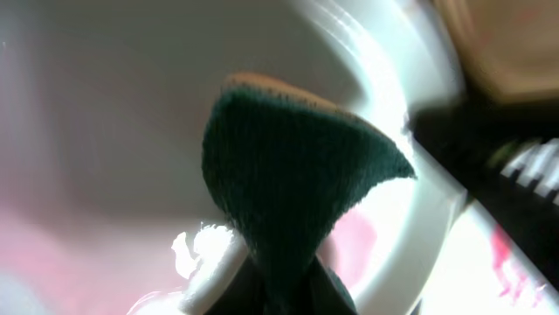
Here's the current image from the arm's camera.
<question>quick q: the spot at pixel (x=93, y=63) under 200 mm from the cam? (Y/N)</question>
<answer>Y</answer>
<question>Estimate the distance that separates the spot at pixel (x=158, y=301) and the spot at pixel (x=347, y=68). No need to be exact. Answer in a sentence.</question>
<answer>They're about 117 mm apart.</answer>
<question>Compute the depth of the spot at pixel (x=158, y=301) in camera coordinates. No need to be exact. Tell me briefly.</question>
<answer>111 mm, roughly.</answer>
<question>The spot at pixel (x=267, y=172) to the spot at pixel (x=47, y=273), how far? No need to be exact. Answer in a sentence.</question>
<answer>They're about 88 mm apart.</answer>
<question>how far apart the spot at pixel (x=352, y=197) and the spot at pixel (x=93, y=63)
No need to be exact. Tell me briefly.</question>
<answer>Roughly 84 mm.</answer>
